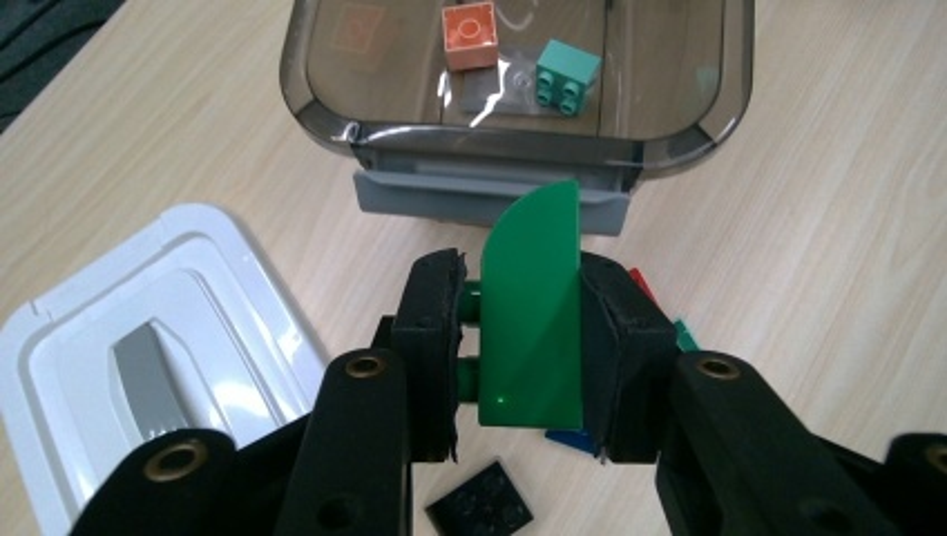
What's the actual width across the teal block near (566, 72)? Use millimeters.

32 millimeters

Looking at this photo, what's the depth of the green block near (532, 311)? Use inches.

3.7 inches

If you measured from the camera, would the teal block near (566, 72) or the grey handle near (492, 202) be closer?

The grey handle

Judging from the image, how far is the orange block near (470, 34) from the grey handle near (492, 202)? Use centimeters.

18.7 centimeters

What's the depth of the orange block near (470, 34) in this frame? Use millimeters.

302 millimeters

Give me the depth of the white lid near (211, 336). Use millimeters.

280 millimeters

